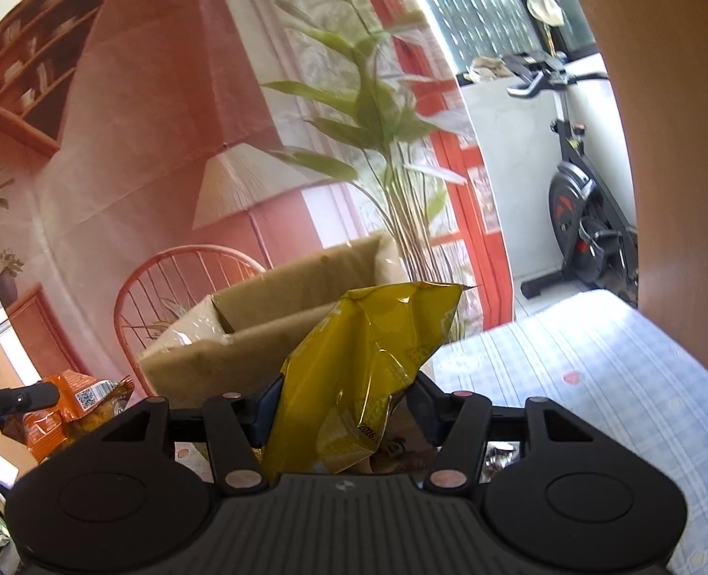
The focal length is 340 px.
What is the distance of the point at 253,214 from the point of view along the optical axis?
0.646m

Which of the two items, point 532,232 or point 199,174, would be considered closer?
point 199,174

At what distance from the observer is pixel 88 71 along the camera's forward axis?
47.8 cm

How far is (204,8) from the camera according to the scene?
1.626 feet

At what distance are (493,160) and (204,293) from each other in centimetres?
143.6

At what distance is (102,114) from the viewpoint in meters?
0.520

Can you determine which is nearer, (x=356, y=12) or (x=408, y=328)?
(x=408, y=328)

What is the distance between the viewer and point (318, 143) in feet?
2.062

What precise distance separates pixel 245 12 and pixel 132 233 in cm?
50.8

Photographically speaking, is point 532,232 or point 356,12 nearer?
point 356,12

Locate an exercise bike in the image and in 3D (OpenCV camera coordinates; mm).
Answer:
(582, 225), at (665, -181, 856)

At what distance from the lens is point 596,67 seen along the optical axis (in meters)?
0.916

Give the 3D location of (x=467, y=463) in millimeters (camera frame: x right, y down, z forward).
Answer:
(23, 34, 60)

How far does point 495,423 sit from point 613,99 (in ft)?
4.929

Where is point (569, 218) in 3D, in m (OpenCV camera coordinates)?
(0.909, -0.291, 1.261)

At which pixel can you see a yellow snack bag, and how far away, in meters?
[372,370], 0.122 meters

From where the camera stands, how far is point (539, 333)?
488 millimetres

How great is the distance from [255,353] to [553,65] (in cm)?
142.3

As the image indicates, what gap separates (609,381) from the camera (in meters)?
0.336

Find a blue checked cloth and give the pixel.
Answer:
(582, 365)
